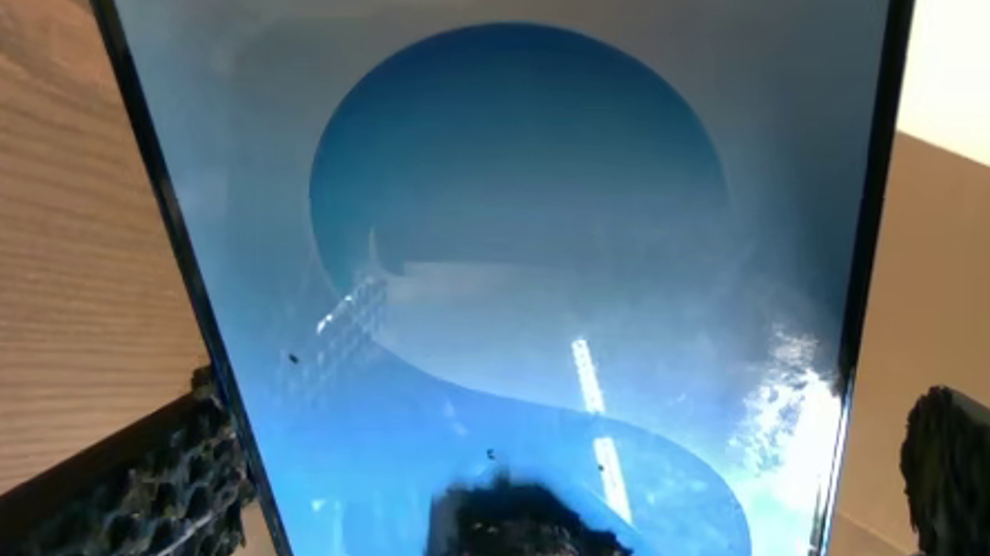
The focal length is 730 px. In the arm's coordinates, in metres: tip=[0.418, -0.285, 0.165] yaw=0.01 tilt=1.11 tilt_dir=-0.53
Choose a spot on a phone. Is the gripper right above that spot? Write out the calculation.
Phone: pixel (519, 172)
Spot straight below the gripper: (581, 427)
Gap right in the picture ≈ 0.010 m (measured parallel to the ground, though from here the point appears left of the landing spot)
Gap up in the picture ≈ 0.037 m
Picture right, in the arm's axes = (cos(yaw), sin(yaw)) = (cos(0.01), sin(0.01)) = (1.000, 0.010)
Picture up, in the arm's axes = (-sin(yaw), cos(yaw)) = (-0.010, 1.000)
Move = gap right × picture right + gap up × picture up = 0.010 × (1.000, 0.010) + 0.037 × (-0.010, 1.000) = (0.010, 0.037) m
Goal = tip + move = (0.418, -0.285) + (0.010, 0.037) = (0.428, -0.248) m
Distance to move = √(0.010² + 0.037²) = 0.038 m
Lined up (within 0.02 m)? 0.038 ≥ 0.02, so no
